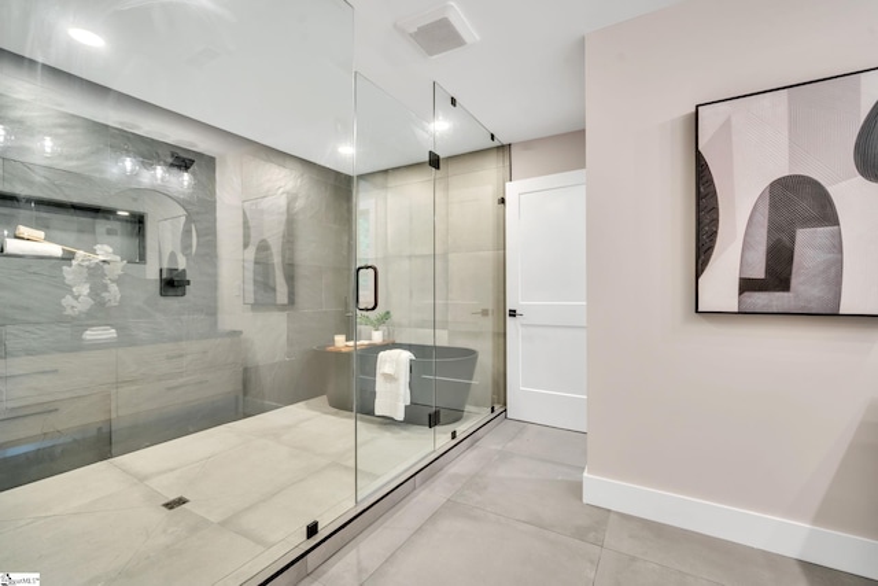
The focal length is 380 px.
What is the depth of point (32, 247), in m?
1.361
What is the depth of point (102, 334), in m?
1.538
